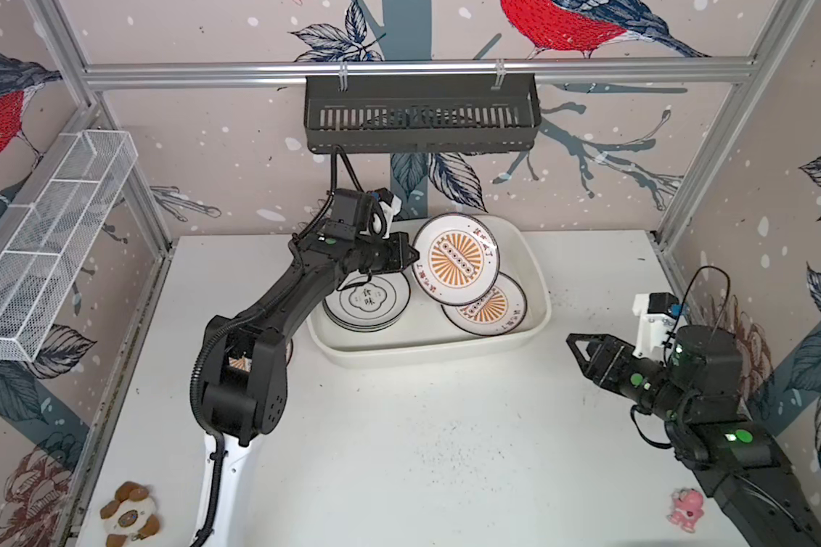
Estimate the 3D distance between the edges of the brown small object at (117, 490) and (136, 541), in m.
0.088
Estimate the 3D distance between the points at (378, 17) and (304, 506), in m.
0.838
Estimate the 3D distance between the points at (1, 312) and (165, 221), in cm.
55.2
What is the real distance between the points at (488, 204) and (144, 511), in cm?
90.2
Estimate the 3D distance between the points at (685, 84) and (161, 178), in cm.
107.1
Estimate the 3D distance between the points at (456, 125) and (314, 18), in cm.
34.3
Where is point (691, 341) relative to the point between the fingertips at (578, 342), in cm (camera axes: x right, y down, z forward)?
5.5, -2.2, -19.5
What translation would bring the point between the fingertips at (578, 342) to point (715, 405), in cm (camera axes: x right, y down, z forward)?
7.7, 4.7, -20.2
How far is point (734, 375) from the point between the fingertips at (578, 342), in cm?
23.4
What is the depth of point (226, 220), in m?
1.233
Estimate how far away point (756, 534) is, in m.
0.495
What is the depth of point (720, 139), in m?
1.045
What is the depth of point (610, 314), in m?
1.101
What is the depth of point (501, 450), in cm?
91.3
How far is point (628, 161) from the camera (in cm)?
112.4
